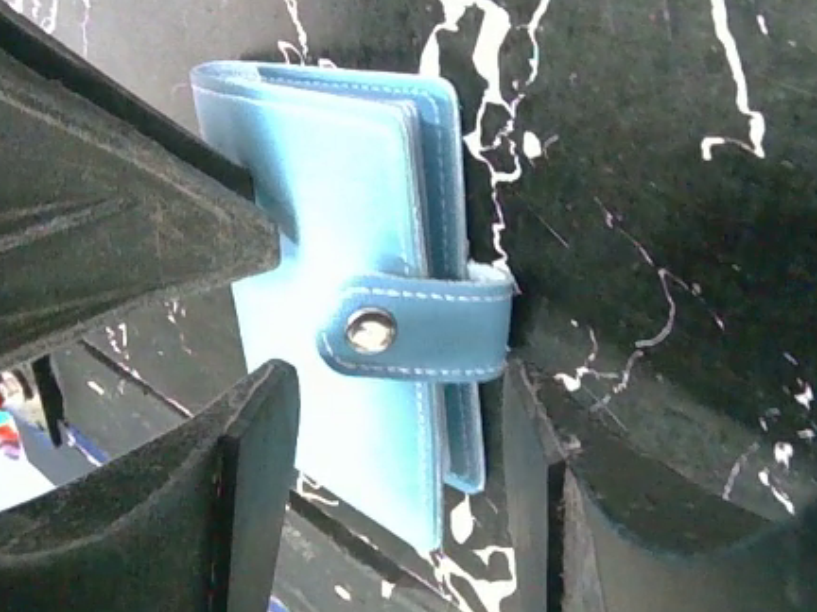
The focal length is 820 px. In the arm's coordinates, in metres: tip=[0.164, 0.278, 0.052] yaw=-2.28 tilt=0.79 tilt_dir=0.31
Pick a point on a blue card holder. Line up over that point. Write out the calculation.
Blue card holder: pixel (379, 310)
Spot straight below the gripper: (474, 325)
Error right in the image ≈ -0.015 m
Error up in the image ≈ 0.003 m
Image right, in the arm's axes = (cos(yaw), sin(yaw)) = (cos(-2.28), sin(-2.28)) = (-0.651, -0.759)
Image up, in the arm's axes = (-sin(yaw), cos(yaw)) = (0.759, -0.651)
Move = error right · image right + error up · image up = -0.015 · (-0.651, -0.759) + 0.003 · (0.759, -0.651) = (0.012, 0.009) m
Goal = tip + move = (0.164, 0.278) + (0.012, 0.009) = (0.176, 0.287) m
Distance to move = √(0.012² + 0.009²) = 0.015 m
Lined up already (within 0.02 m)? 0.015 < 0.02, so yes
